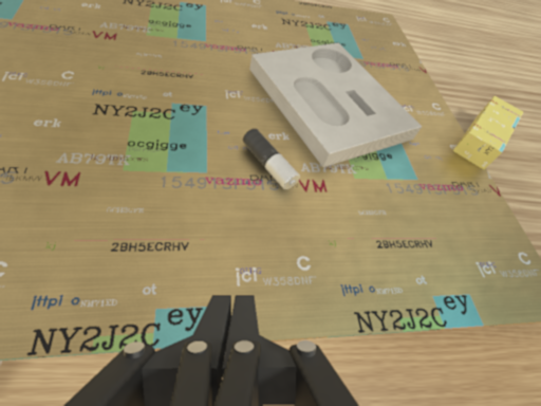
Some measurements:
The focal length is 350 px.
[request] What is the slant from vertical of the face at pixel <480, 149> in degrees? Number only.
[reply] 0
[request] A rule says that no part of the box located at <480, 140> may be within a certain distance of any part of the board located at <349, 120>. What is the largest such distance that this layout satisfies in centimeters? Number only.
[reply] 3.6
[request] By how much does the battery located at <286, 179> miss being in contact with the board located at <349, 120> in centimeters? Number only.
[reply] 2.9
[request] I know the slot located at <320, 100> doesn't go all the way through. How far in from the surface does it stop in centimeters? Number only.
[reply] 0.5
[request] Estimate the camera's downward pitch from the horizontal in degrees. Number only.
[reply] 53
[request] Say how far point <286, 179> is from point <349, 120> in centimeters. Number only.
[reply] 8.4
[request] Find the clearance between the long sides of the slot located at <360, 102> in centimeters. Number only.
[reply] 1.0
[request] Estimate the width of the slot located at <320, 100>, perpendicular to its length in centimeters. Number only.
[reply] 2.8
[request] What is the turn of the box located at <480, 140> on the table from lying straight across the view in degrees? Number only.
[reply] 51
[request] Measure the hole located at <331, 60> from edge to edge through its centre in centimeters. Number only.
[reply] 3.9
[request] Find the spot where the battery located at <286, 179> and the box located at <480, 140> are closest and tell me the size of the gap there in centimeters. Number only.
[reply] 15.2
